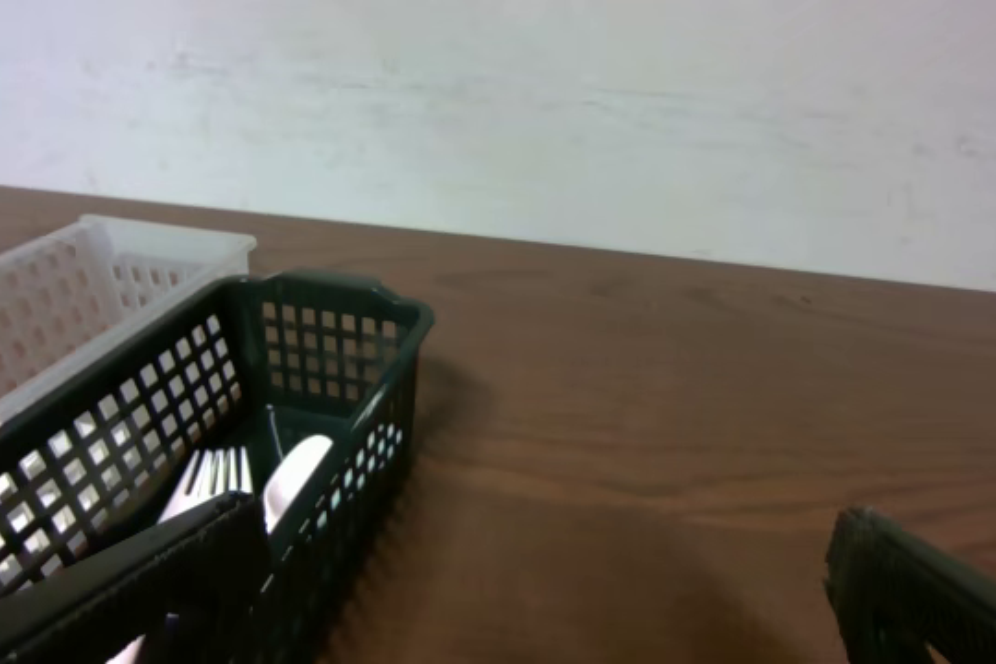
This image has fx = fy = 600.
<question>How far ahead along the tool axis is the black basket located at (327,369) from the TCP in cm?</question>
<answer>Still 23 centimeters.</answer>
<question>Operator question: is the black basket located at (327,369) to the gripper's left in this view?</question>
<answer>Yes</answer>
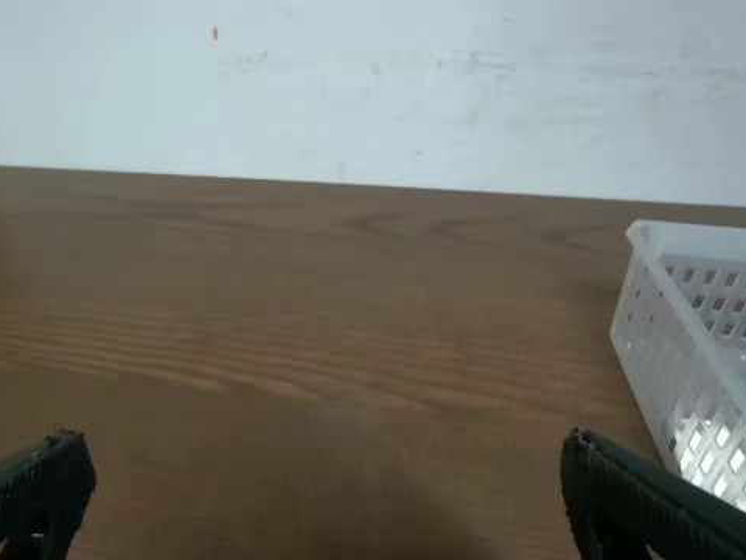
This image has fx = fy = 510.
<question>How far ahead along the tool axis is the white basket located at (720,358) from the TCP in cm?</question>
<answer>Still 13 centimeters.</answer>
<question>Operator question: is the white basket located at (720,358) to the gripper's left in this view?</question>
<answer>No</answer>
